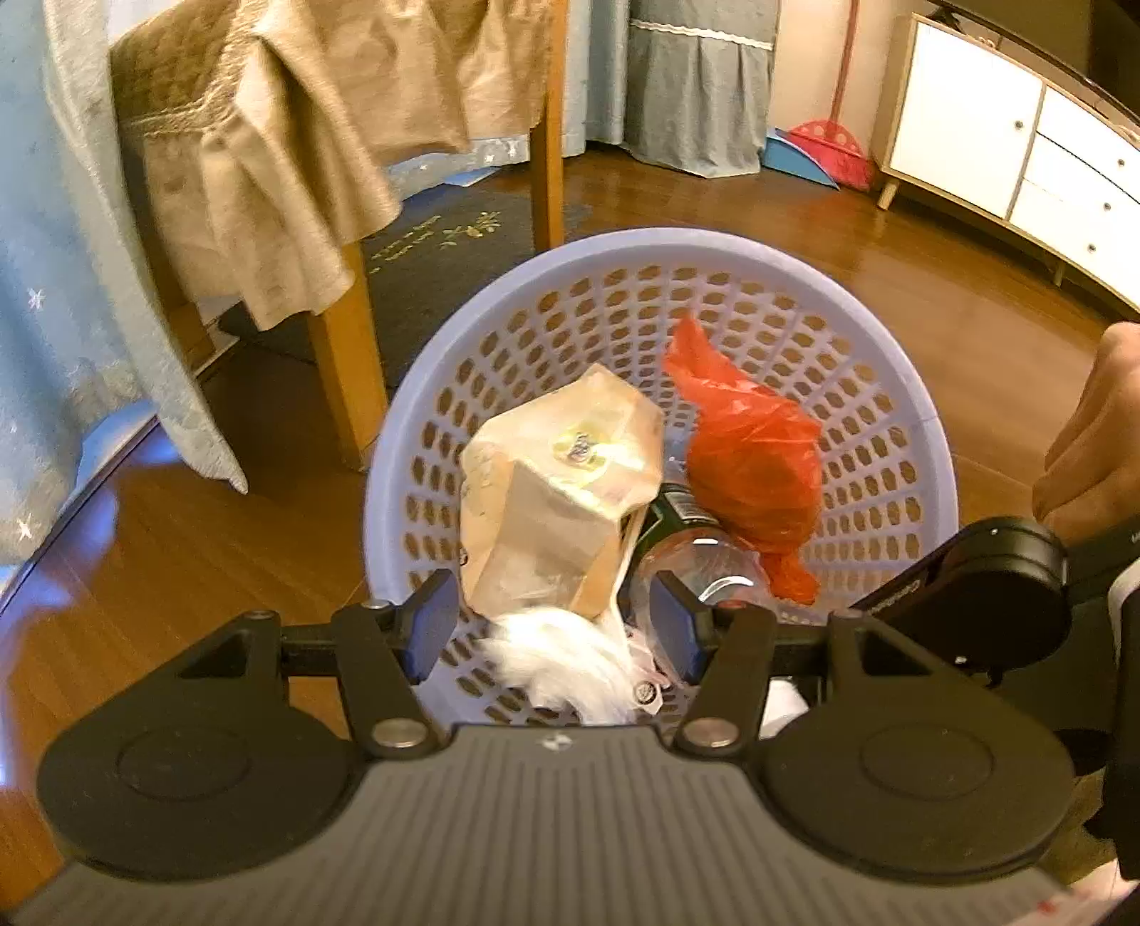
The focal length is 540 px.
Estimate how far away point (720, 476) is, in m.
0.231
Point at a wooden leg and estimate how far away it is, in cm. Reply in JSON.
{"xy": [342, 335], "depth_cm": 36.7}
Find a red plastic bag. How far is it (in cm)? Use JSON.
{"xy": [754, 458], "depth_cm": 22.1}
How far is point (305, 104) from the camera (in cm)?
19.3
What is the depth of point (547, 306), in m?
0.241
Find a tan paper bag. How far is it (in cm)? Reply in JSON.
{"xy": [556, 471], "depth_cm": 21.6}
